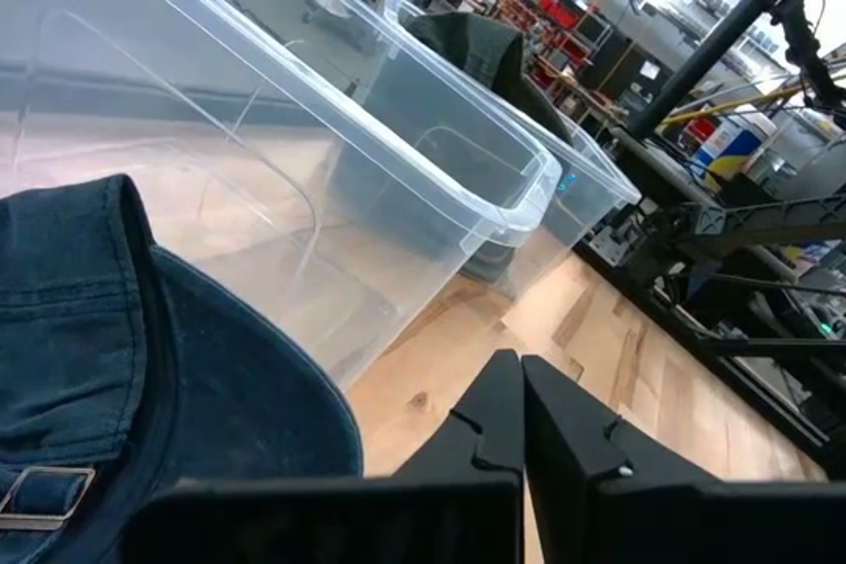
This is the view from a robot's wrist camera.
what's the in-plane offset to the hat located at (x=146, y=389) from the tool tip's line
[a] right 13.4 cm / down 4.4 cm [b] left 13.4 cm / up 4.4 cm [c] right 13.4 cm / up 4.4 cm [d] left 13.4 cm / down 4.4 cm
d
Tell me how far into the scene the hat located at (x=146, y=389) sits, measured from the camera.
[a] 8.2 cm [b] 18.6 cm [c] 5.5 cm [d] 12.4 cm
b
